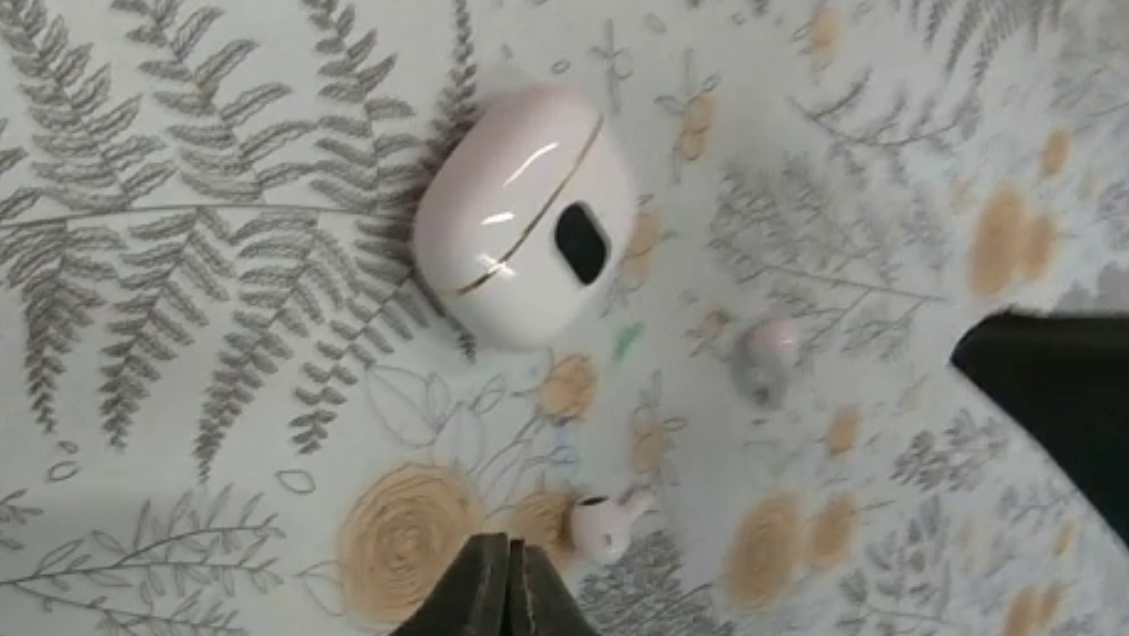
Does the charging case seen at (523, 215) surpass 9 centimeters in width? No.
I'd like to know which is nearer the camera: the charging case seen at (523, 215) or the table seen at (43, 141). The table.
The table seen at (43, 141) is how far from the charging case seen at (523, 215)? ~8.7 centimeters.
